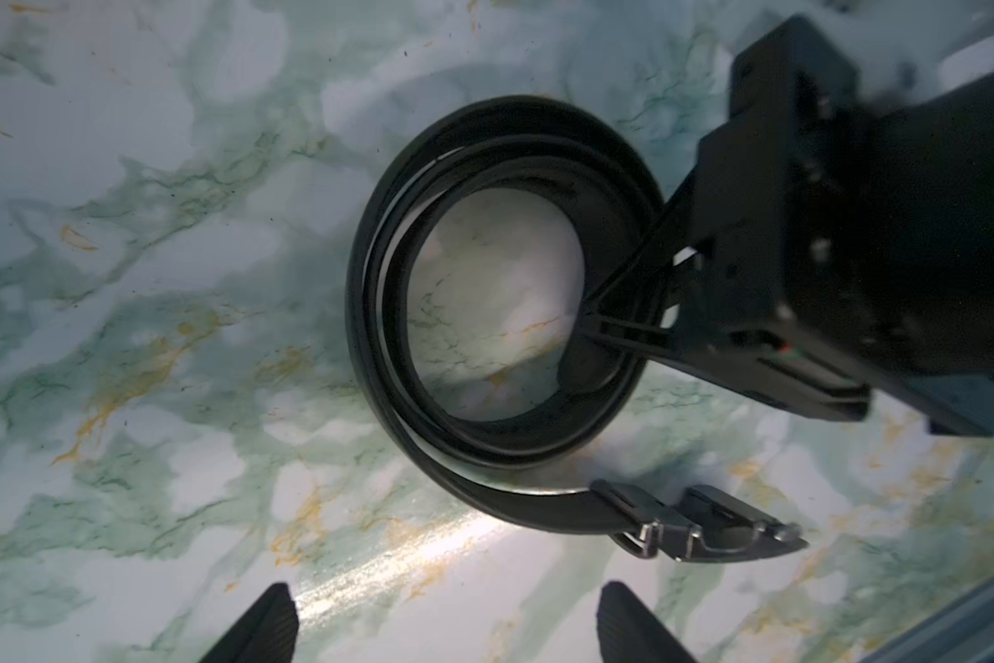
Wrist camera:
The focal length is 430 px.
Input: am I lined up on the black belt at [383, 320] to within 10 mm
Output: no
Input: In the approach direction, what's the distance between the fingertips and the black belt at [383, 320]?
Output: Approximately 89 mm.
